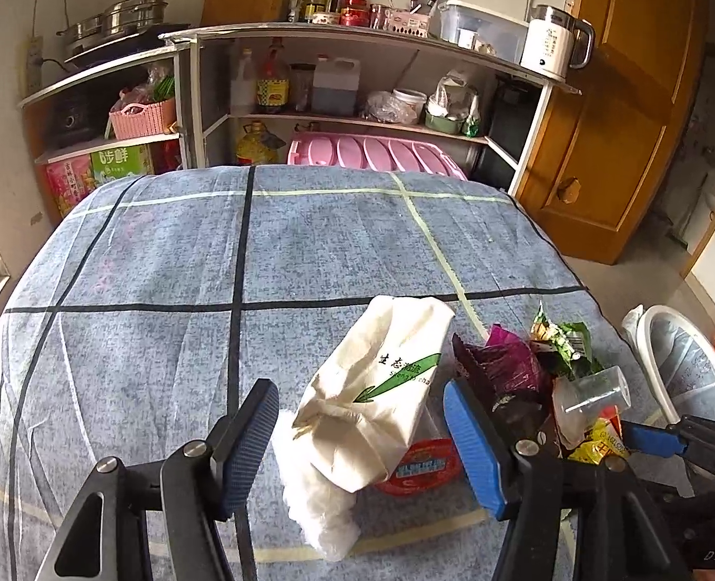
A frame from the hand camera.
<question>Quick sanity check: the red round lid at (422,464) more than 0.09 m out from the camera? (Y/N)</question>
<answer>Y</answer>
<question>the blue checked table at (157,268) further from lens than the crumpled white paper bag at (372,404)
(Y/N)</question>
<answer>Y</answer>
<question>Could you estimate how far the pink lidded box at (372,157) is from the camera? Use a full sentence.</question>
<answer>Along the camera's viewing axis, the pink lidded box at (372,157) is 93.8 cm out.</answer>
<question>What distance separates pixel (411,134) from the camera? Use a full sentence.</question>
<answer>From the lens, pixel (411,134) is about 113.2 cm away.</answer>
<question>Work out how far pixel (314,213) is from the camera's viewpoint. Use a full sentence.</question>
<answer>The distance between the lens and pixel (314,213) is 30.0 cm.</answer>
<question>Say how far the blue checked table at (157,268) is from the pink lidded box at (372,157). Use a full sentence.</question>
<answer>A straight line from the blue checked table at (157,268) to the pink lidded box at (372,157) would be 83.9 cm long.</answer>
